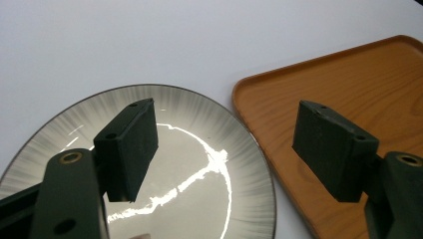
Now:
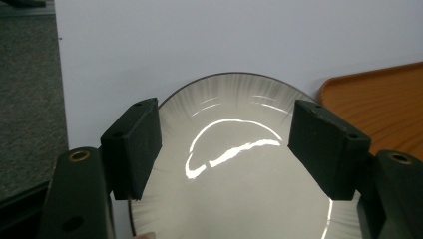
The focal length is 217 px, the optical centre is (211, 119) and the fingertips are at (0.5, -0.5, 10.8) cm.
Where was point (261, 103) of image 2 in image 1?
[167, 109]
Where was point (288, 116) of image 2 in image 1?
[197, 118]
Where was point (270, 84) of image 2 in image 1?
[169, 91]
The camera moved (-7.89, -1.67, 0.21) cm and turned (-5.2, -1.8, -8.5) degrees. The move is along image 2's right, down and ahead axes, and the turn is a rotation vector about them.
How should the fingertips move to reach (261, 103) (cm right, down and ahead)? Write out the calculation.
In image 1: (167, 109)
Lens distortion: small
With the camera's turn undone = (167, 109) rotated by (5.2, 1.8, 8.5) degrees = (177, 83)
Shift in x = 177 − 261 = -84 px
Pixels from centre = 177 − 211 = -34 px
Depth = (focal length × move right − pixels from centre × move ahead) / shift = (217 × (-7.89) − (-34) × 0.21) / (-84) = (-1712.13 − (-7.14)) / (-84) = -1704.99 / (-84) = 20.3 cm
Right of the camera = (x − centre x) × depth / focal length = (261 − 211) × 20.3 / 217 = 4.7 cm
Down from the camera = (y − centre y) × depth / focal length = (103 − 119) × 20.3 / 217 = -1.5 cm
From the fingertips = (right, down, depth) − fingertips = (4.7, -1.5, 20.3) − (0.5, -0.5, 10.8) = (4.2, -1.0, 9.5) cm
Between the fingers? no
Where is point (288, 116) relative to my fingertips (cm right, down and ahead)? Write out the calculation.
In image 1: (197, 118)
Lens distortion: small
With the camera's turn undone = (197, 118) rotated by (5.2, 1.8, 8.5) degrees = (206, 97)
Shift in x = 206 − 288 = -82 px
Pixels from centre = 206 − 211 = -5 px
Depth = (focal length × move right − pixels from centre × move ahead) / shift = (217 × (-7.89) − (-5) × 0.21) / (-82) = (-1712.13 − (-1.05)) / (-82) = -1711.08 / (-82) = 20.9 cm
Right of the camera = (x − centre x) × depth / focal length = (288 − 211) × 20.9 / 217 = 7.4 cm
Down from the camera = (y − centre y) × depth / focal length = (116 − 119) × 20.9 / 217 = -0.3 cm
From the fingertips = (right, down, depth) − fingertips = (7.4, -0.3, 20.9) − (0.5, -0.5, 10.8) = (6.9, 0.2, 10.1) cm
Between the fingers? no
